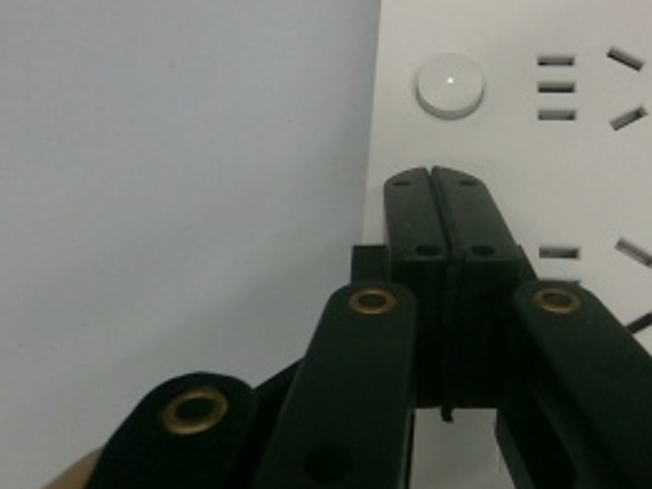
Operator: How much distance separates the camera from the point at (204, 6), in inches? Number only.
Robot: 7.0
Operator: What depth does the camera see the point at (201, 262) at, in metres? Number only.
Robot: 0.153
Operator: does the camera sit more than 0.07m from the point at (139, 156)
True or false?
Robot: True
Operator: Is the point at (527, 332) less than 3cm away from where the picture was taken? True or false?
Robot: False
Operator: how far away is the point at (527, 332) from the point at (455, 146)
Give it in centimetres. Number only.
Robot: 5.6
